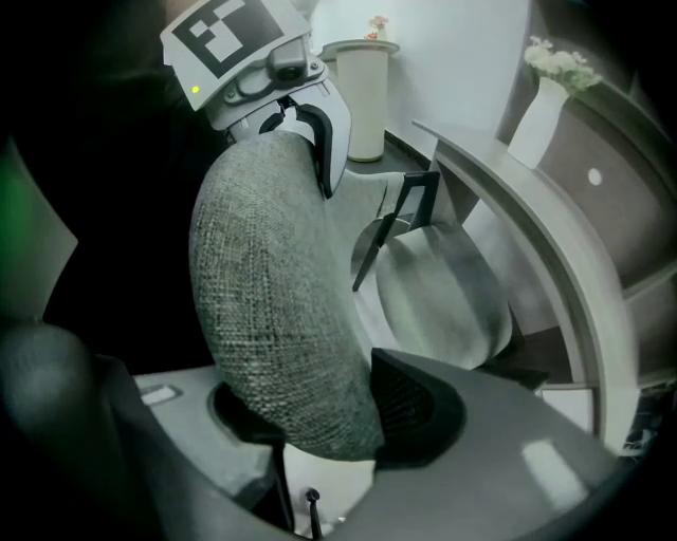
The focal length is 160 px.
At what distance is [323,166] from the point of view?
0.144m

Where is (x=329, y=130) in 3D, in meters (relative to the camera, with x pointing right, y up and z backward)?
(-0.010, 0.133, -0.122)

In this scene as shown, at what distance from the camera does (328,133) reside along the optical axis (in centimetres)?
12.4

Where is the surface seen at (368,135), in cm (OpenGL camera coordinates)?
(19.2, 91.1, -88.0)

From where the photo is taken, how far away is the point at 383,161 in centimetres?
103.6

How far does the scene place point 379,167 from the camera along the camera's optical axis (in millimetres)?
999

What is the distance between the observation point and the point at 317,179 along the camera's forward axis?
158mm

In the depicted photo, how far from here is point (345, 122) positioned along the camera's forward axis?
12.1 centimetres

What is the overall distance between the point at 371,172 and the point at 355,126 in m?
0.341

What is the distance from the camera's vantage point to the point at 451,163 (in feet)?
1.058

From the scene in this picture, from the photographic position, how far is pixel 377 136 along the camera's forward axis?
0.892 m

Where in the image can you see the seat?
[444, 297]

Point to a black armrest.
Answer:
[407,206]
